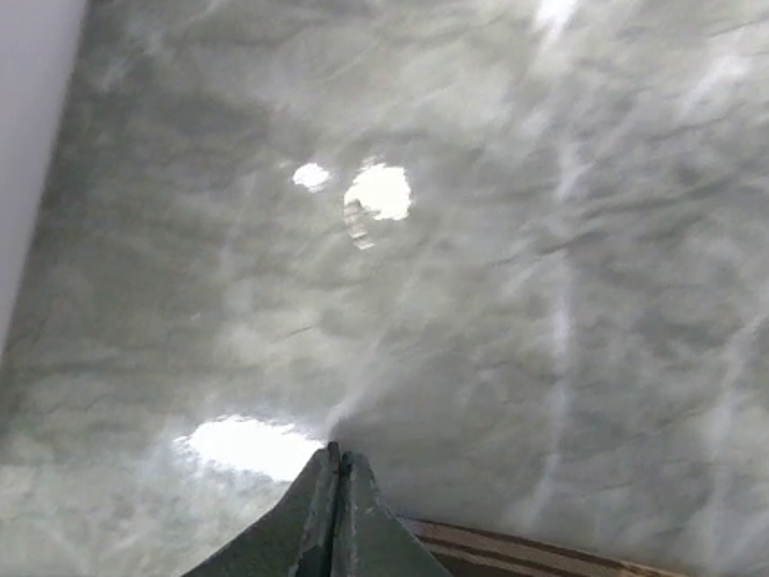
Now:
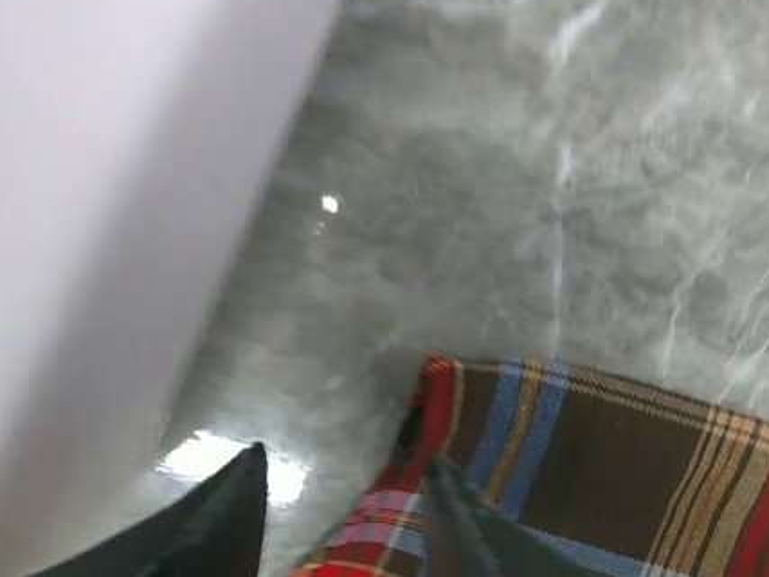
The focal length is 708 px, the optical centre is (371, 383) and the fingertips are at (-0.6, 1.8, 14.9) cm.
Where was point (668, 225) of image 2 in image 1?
[718, 251]
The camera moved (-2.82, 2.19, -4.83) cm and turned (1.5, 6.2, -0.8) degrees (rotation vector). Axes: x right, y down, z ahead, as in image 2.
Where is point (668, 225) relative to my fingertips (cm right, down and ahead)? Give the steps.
Same point in image 1: (718, 251)
Lens distortion: small
Corrected for the turn = (718, 251) rotated by (-1.5, -6.2, 0.8) degrees = (628, 280)
Shift in y = 280 - 225 = 55 px
Pixels from centre = 280 - 383 = -103 px
Depth = (focal length * move down - pixels from centre * move ahead) / shift = (708 * 2.19 - (-103) * (-4.83)) / 55 = (1550.52 - 497.49) / 55 = 1053.03 / 55 = 19.1 cm
Right of the camera = (x - centre x) * depth / focal length = (668 - 371) * 19.1 / 708 = 8.0 cm
Down from the camera = (y - centre y) * depth / focal length = (225 - 383) * 19.1 / 708 = -4.3 cm
Offset = (right, down, depth) - fingertips = (8.0, -4.3, 19.1) - (-0.6, 1.8, 14.9) = (8.6, -6.1, 4.2) cm
Between the fingers? no
